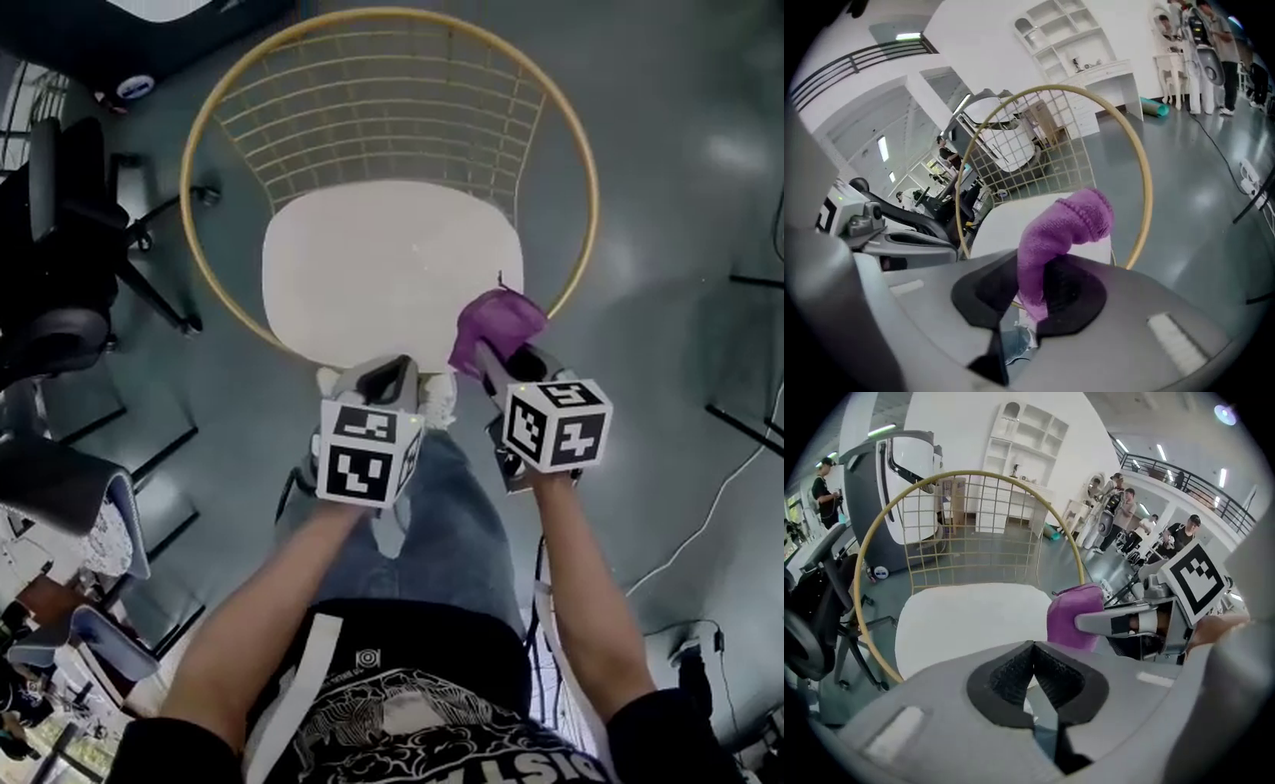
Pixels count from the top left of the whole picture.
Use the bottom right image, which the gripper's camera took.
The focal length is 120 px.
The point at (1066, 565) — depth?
Estimated at 151.6 cm.
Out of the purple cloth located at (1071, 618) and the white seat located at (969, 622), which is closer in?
That would be the purple cloth.
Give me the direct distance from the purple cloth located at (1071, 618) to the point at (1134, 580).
roughly 108.6 cm
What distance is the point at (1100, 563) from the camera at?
I'd estimate 195.8 cm.
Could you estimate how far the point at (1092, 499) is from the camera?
Looks like 193.0 cm.
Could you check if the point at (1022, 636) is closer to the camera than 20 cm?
no
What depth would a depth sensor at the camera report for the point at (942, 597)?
It's about 26.0 cm away.
